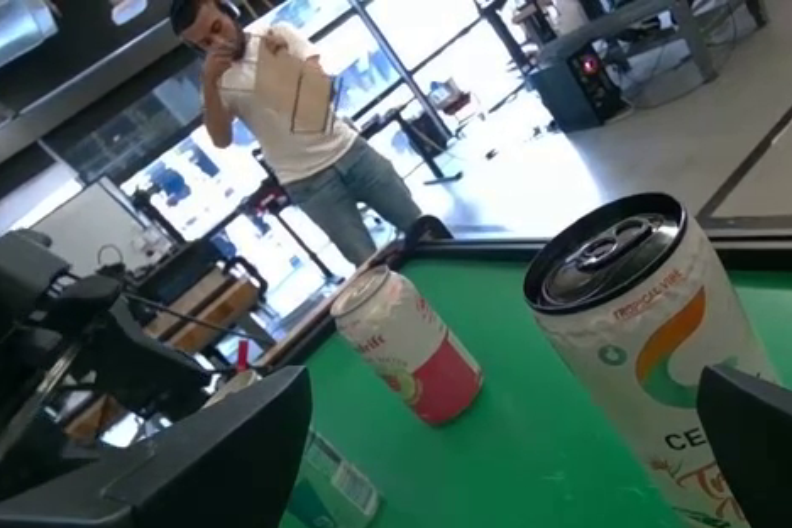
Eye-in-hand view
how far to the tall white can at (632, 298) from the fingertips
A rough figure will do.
0.06 metres
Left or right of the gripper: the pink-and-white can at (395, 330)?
left
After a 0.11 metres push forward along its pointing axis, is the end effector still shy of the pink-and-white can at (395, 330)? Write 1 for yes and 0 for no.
1
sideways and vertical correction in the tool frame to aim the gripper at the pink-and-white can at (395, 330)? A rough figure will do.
0.06 metres left / 0.10 metres down
